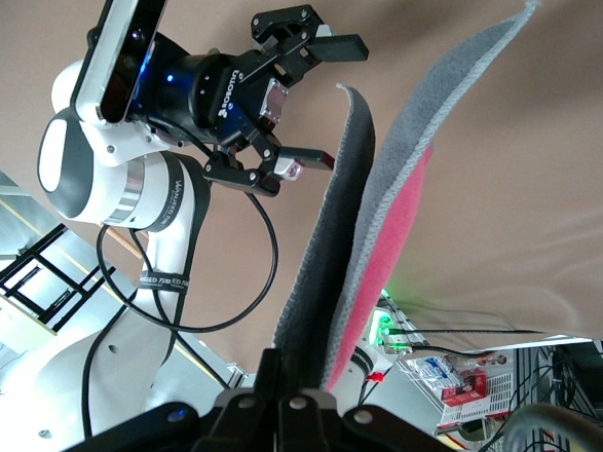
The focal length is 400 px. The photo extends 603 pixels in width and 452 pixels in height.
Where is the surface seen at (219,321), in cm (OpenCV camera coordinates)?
(-25.4, 29.4, 123.4)

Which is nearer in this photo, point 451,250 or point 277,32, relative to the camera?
point 277,32

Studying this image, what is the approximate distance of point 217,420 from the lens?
0.110 meters

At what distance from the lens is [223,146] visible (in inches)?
13.74

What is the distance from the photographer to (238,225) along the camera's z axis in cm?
89.2

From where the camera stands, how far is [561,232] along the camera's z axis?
61.4 cm

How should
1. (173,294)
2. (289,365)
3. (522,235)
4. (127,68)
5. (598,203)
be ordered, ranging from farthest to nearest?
(522,235) > (598,203) > (173,294) > (127,68) > (289,365)

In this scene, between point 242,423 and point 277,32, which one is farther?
point 277,32

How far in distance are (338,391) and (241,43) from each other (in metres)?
0.627

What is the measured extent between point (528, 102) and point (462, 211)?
0.666ft

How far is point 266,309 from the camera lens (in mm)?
1084

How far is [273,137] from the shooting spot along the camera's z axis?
336 mm

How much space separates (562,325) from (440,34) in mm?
589

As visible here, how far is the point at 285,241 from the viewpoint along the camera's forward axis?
0.867 meters

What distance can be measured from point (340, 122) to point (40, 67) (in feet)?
2.043

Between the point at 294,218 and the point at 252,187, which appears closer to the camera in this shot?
the point at 252,187

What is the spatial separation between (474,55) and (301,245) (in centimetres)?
70.6

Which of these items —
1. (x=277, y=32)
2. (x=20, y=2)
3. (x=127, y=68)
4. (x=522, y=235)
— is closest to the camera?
(x=127, y=68)

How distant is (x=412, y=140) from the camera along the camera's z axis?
0.538 feet

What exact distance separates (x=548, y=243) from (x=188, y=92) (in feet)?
1.963

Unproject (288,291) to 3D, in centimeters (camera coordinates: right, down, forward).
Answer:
(-3.3, 16.2, 98.8)

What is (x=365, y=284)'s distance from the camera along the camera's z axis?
0.547 feet

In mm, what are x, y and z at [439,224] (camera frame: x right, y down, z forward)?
(241, -3, 691)
